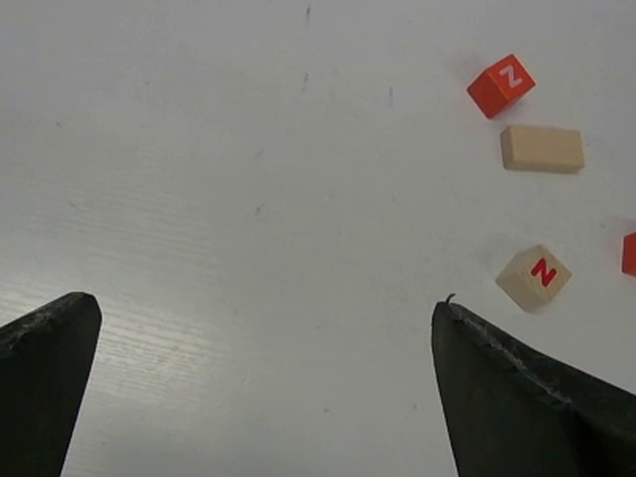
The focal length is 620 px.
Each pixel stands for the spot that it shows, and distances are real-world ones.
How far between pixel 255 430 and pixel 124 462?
77 mm

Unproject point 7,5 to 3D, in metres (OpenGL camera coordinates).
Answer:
(-0.209, 0.157, -0.402)

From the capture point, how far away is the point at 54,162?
382mm

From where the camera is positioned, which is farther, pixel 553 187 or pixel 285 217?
pixel 553 187

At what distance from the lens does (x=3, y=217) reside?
36.6 cm

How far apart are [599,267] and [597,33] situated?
0.661 feet

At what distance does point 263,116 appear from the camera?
1.396 ft

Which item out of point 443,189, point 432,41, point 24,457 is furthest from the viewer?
point 432,41

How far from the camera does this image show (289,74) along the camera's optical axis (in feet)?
1.44

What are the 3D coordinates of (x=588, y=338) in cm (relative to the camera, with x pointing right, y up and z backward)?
(18.9, -7.0, -44.2)

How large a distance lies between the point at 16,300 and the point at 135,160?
0.372 ft

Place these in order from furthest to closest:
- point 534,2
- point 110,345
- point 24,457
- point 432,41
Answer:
point 534,2 → point 432,41 → point 110,345 → point 24,457

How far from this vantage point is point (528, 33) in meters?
0.50

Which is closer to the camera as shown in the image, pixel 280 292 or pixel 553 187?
pixel 280 292

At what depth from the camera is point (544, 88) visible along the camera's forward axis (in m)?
0.49

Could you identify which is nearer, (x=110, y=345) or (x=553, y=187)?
(x=110, y=345)

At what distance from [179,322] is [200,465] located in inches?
3.34

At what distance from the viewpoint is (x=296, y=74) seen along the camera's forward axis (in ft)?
1.45

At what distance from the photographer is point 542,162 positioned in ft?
1.50

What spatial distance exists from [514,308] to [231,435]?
0.693 feet

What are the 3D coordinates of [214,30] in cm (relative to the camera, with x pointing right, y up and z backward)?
(-7.4, 14.7, -43.4)

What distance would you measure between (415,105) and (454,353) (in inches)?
13.88

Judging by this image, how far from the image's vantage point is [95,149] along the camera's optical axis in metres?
0.39
